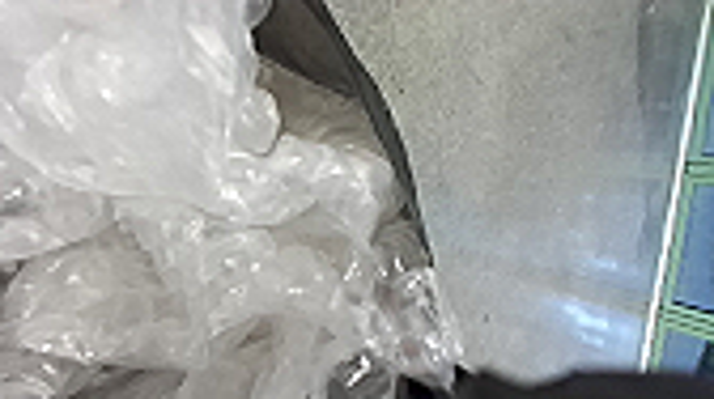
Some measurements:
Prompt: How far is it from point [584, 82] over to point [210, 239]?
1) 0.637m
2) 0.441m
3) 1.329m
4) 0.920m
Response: 3) 1.329m

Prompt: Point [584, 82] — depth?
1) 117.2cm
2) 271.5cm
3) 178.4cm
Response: 1) 117.2cm

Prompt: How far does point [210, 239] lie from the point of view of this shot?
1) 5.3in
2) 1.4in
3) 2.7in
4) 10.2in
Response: 1) 5.3in

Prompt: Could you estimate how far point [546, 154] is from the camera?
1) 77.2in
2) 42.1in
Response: 2) 42.1in

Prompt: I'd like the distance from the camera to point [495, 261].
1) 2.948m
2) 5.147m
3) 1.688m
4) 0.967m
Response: 4) 0.967m

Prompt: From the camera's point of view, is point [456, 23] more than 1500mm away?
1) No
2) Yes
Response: 1) No

